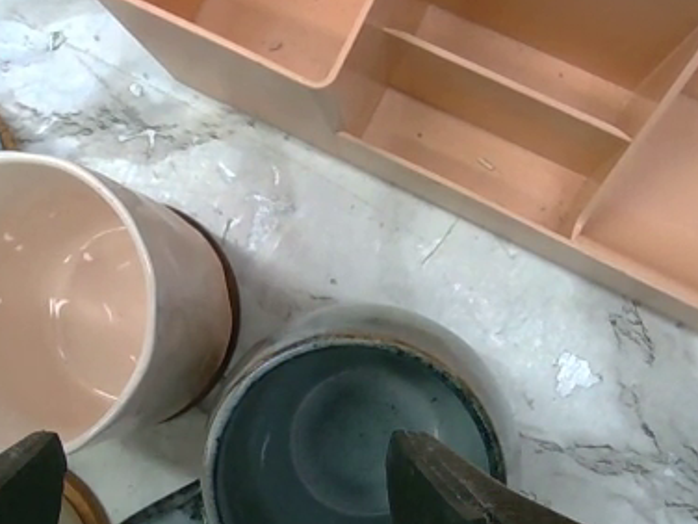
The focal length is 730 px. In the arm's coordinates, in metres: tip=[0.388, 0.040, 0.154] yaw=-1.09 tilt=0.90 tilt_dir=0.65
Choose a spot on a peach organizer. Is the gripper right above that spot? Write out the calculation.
Peach organizer: pixel (602, 99)
Spot straight below the gripper: (298, 406)
Offset right in the image ≈ 0.104 m
Offset up in the image ≈ 0.106 m
Image right, in the arm's axes = (cos(yaw), sin(yaw)) = (cos(-1.09), sin(-1.09)) = (0.462, -0.887)
Image up, in the arm's axes = (-sin(yaw), cos(yaw)) = (0.887, 0.462)
Move = offset right × image right + offset up × image up = 0.104 × (0.462, -0.887) + 0.106 × (0.887, 0.462) = (0.142, -0.043) m
Target = tip + move = (0.388, 0.040) + (0.142, -0.043) = (0.530, -0.003) m
Length of the move = √(0.142² + (-0.043)²) = 0.148 m
Lined up (within 0.02 m)? 0.148 ≥ 0.02, so no
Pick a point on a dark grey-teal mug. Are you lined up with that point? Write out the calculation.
Dark grey-teal mug: pixel (288, 500)
Spot straight below the gripper: (298, 406)
Offset right in the image ≈ 0.000 m
Offset up in the image ≈ -0.029 m
Image right, in the arm's axes = (cos(yaw), sin(yaw)) = (cos(-1.09), sin(-1.09)) = (0.462, -0.887)
Image up, in the arm's axes = (-sin(yaw), cos(yaw)) = (0.887, 0.462)
Move = offset right × image right + offset up × image up = 0.000 × (0.462, -0.887) + (-0.029) × (0.887, 0.462) = (-0.026, -0.013) m
Target = tip + move = (0.388, 0.040) + (-0.026, -0.013) = (0.362, 0.027) m
Length of the move = √((-0.026)² + (-0.013)²) = 0.029 m
Lined up (within 0.02 m)? 0.029 ≥ 0.02, so no
